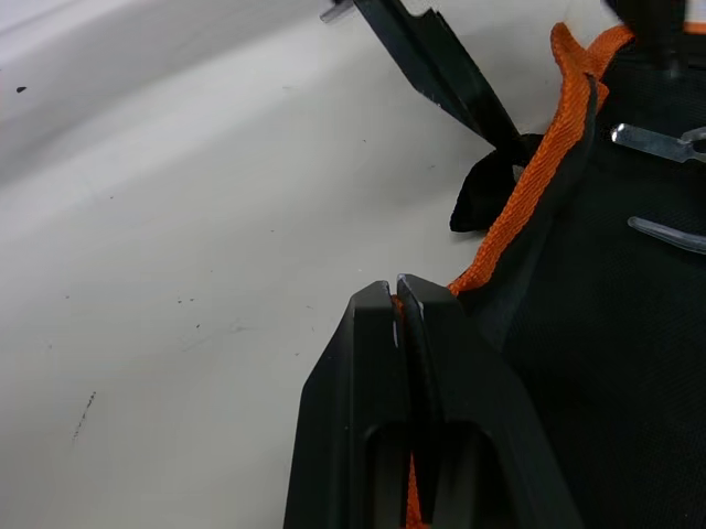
### How much farther into the scene does the surface at 256,43 lie than the surface at 254,261?
About 54 mm.

### How much farther into the scene does the surface at 206,268 lie than the surface at 464,365?
About 87 mm.

### How much farther into the scene does the surface at 107,187 lie than the surface at 440,508?
About 113 mm.

### depth of the surface at 377,112
About 169 mm.

### How far do you reckon the surface at 107,187 is from the surface at 206,268?
About 64 mm.

